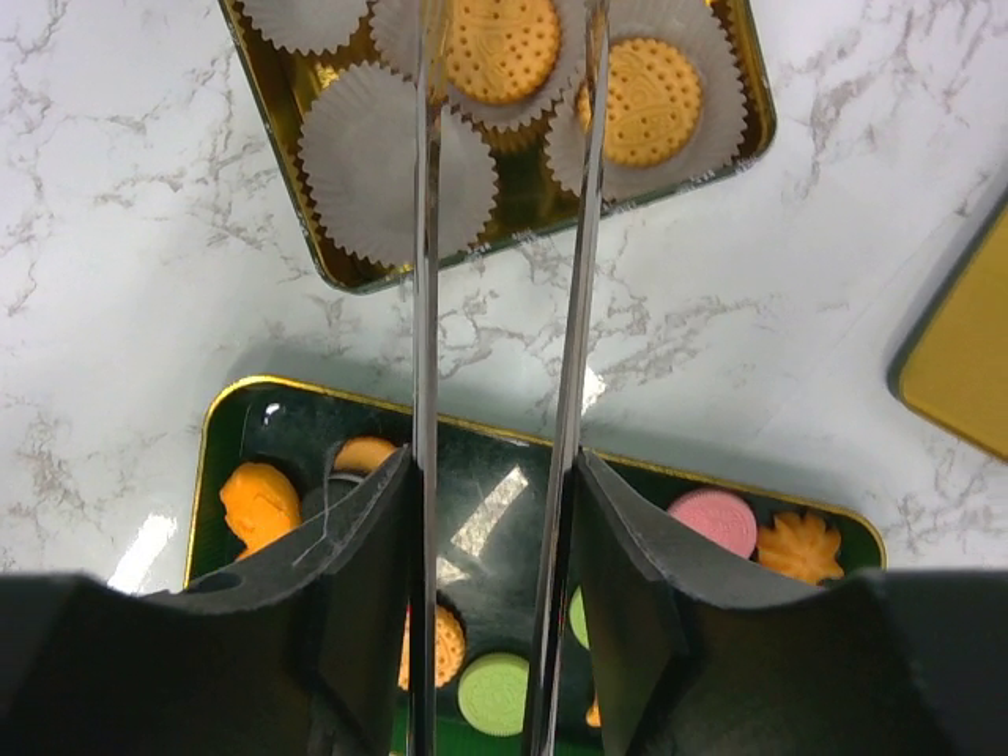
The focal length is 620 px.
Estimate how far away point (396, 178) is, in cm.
24.6
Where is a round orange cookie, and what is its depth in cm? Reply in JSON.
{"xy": [655, 93], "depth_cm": 23.9}
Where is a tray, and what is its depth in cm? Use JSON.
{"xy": [289, 79], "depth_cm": 23.7}
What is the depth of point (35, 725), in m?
0.031
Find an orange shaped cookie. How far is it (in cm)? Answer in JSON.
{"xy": [799, 547], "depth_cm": 28.7}
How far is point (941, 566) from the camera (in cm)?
30.3
